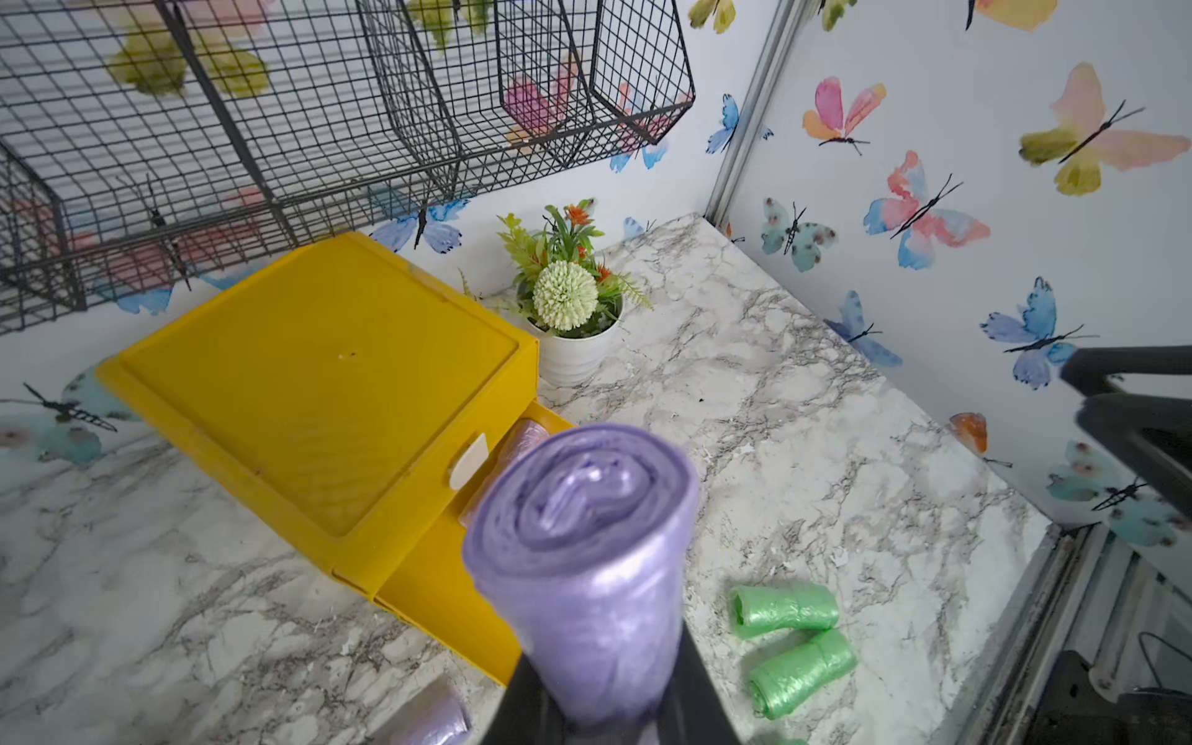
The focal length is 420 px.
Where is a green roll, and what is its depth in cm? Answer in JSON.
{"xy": [821, 660], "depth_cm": 40.0}
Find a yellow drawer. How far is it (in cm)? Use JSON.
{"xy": [329, 383], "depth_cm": 26.8}
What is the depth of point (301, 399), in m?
0.259
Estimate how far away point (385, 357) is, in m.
0.284
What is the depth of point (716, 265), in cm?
73.4
